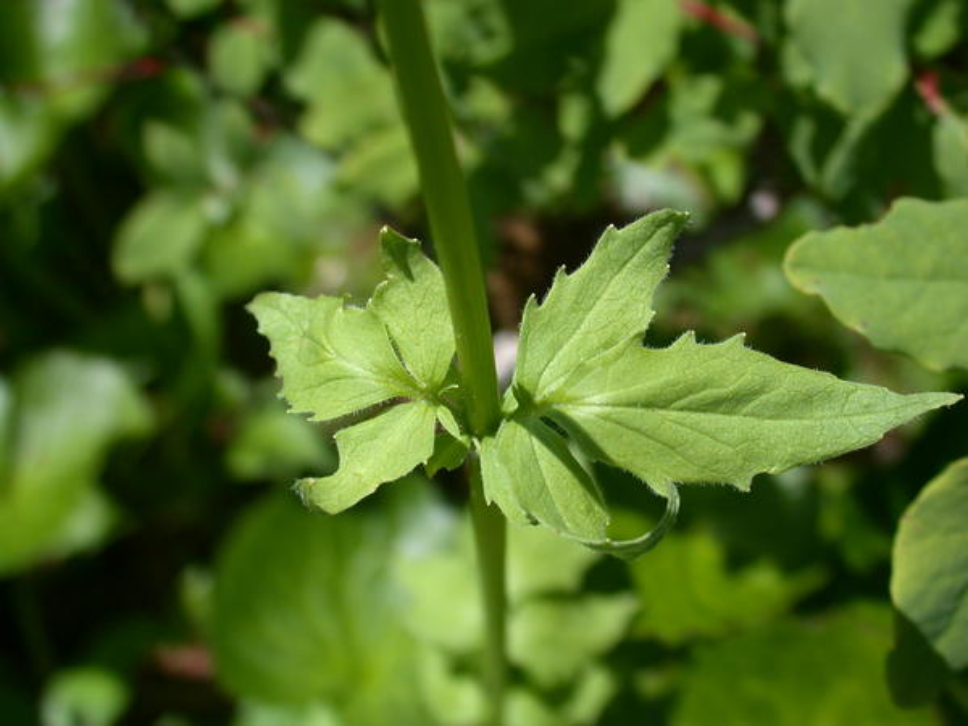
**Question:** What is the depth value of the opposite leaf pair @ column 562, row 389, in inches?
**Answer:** 9.1 in.

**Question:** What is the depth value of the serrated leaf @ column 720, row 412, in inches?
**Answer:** 8.9 in.

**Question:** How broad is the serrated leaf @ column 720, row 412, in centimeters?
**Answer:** 2.0 cm.

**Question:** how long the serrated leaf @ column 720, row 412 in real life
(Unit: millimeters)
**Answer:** 58 mm.

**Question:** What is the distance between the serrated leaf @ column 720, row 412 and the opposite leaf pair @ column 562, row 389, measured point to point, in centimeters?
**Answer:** 2.3 cm.

